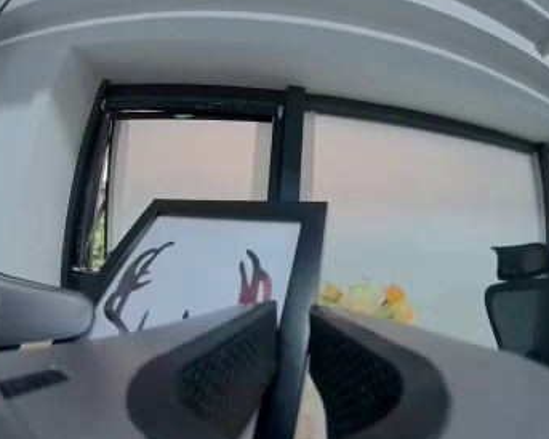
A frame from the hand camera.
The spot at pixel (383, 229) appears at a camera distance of 0.99 m.
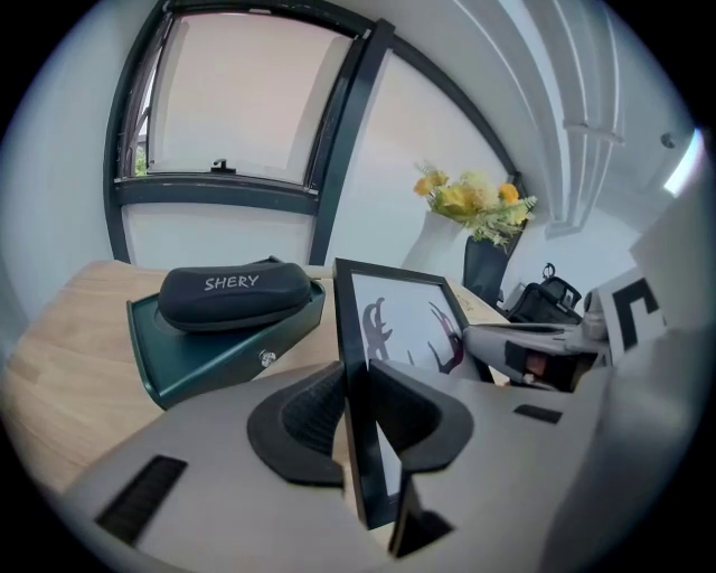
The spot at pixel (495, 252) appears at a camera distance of 0.91 m.
